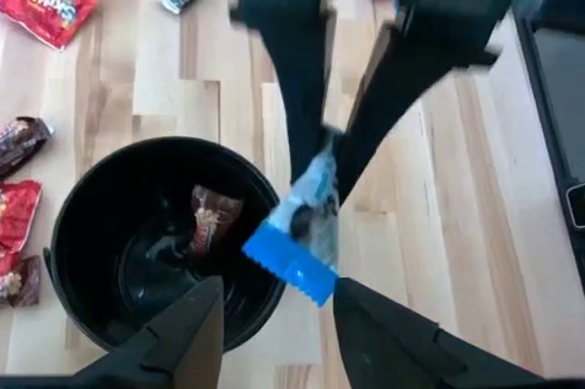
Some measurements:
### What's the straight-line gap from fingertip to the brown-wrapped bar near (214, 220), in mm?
201 mm.

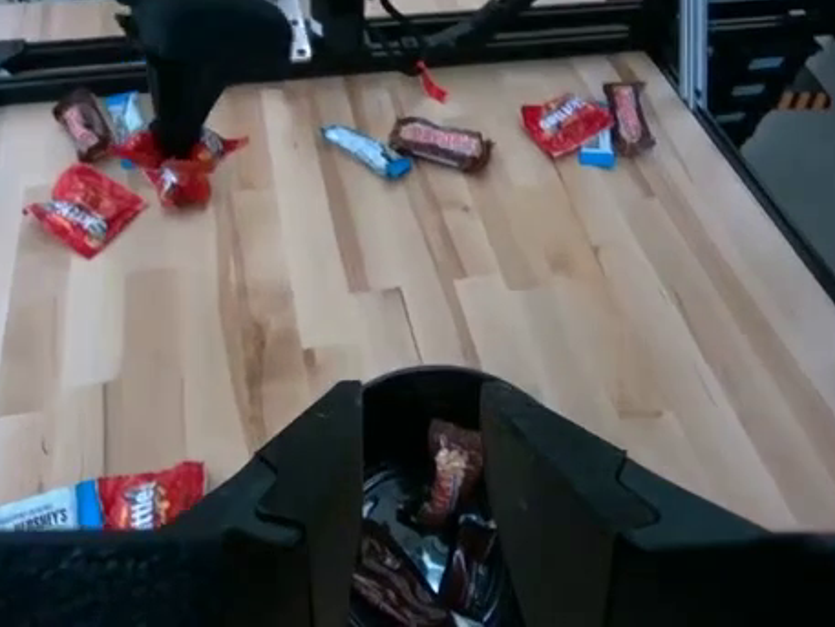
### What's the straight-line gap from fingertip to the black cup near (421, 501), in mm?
286 mm.

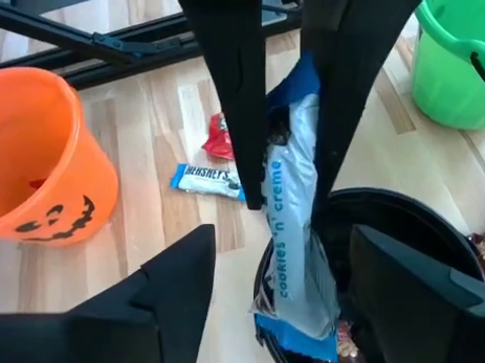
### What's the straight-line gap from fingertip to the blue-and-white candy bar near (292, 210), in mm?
22 mm.

